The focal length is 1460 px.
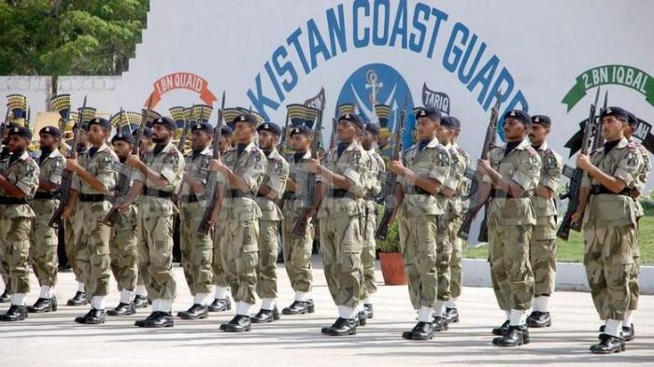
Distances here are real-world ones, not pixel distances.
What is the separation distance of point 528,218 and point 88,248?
4.52 m

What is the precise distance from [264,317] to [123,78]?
15.6m

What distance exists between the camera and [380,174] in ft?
47.1

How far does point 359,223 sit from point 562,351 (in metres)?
2.36

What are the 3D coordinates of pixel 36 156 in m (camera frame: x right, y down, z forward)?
(-3.49, -0.33, 17.52)

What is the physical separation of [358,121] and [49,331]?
11.1 ft

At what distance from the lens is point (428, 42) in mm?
24203

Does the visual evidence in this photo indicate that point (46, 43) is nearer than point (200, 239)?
No

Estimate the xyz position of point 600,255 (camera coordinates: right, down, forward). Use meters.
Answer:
(2.22, 0.58, 11.80)

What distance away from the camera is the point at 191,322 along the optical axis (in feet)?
45.7

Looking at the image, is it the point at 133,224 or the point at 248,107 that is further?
the point at 248,107

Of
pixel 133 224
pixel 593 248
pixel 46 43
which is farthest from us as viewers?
pixel 46 43

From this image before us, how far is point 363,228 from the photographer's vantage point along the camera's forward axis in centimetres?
1350

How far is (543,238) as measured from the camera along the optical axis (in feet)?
45.2

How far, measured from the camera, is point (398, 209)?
42.2 ft

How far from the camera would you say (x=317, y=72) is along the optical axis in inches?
1011

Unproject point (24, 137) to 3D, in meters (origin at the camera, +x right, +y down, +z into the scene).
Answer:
(-2.99, -0.45, 14.42)

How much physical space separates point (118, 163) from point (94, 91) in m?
15.6

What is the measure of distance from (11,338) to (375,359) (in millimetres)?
3468

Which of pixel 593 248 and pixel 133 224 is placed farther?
pixel 133 224

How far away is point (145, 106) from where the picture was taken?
91.9 feet

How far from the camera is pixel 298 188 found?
1511cm

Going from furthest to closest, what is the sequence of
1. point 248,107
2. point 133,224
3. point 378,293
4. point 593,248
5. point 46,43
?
point 46,43 → point 248,107 → point 378,293 → point 133,224 → point 593,248
